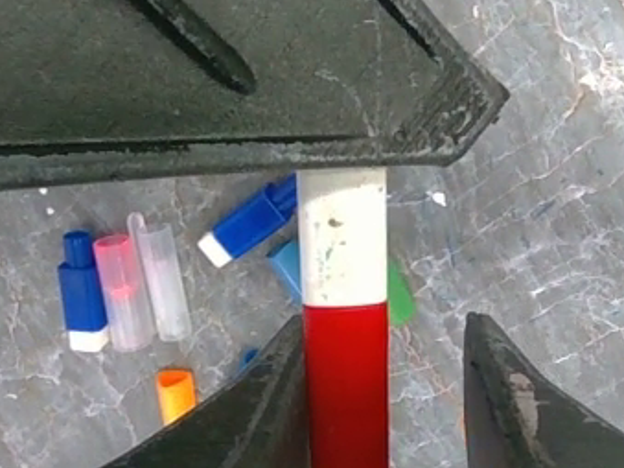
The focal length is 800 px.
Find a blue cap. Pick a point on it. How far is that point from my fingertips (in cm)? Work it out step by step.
Where the fingertips would meet: pixel (392, 330), depth ≈ 14.9 cm
Blue cap: pixel (78, 269), depth ≈ 26.2 cm
Forward = object depth - fingertip depth = 26.2 - 14.9 = 11.3 cm
Right of the fingertips ≈ -10.5 cm
Down from the fingertips ≈ -0.6 cm
Total distance = √(forward² + right² + down²) = √(11.3² + (-10.5)² + (-0.6)²) = 15.4 cm
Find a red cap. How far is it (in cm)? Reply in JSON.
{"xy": [343, 330], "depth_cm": 11.6}
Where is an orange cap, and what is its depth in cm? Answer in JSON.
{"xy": [175, 380], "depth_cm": 28.1}
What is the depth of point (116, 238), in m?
0.265
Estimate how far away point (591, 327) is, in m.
0.265
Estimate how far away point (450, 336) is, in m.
0.271
